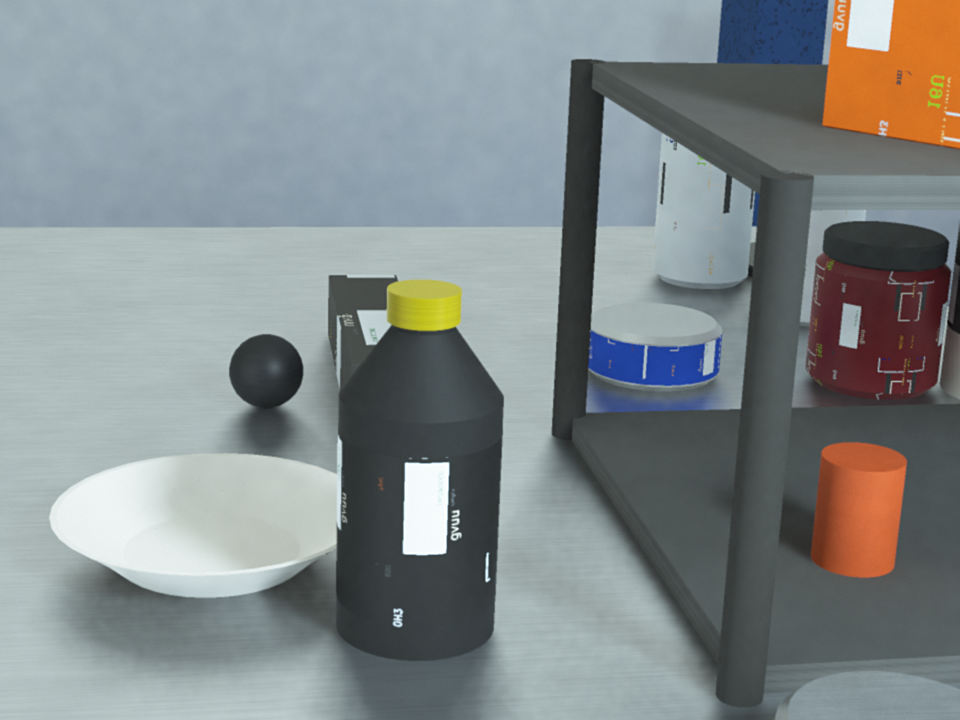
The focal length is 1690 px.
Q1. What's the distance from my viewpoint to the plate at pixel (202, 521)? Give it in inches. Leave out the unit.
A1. 31.8

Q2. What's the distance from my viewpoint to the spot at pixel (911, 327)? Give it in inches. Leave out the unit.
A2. 40.1

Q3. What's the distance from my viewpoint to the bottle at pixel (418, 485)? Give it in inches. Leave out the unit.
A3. 26.2

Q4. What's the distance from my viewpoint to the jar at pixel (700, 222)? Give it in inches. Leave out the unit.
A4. 49.4

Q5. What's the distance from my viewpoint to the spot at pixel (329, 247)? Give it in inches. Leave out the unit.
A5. 53.4

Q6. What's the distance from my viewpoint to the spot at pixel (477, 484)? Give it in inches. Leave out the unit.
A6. 26.6

